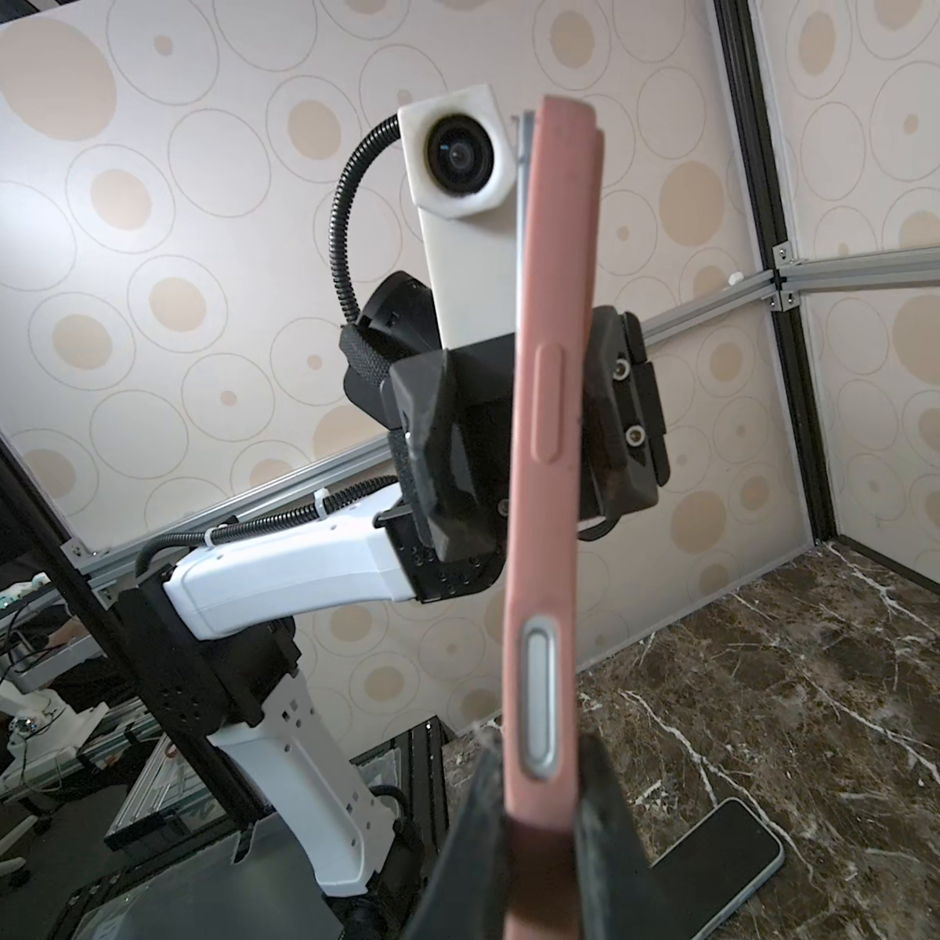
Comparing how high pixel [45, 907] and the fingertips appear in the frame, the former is lower.
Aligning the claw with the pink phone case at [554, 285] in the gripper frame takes 0.0 in right and 2.9 in up.
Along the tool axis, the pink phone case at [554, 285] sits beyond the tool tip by 1.0 in.
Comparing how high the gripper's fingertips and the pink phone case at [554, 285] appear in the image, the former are lower.
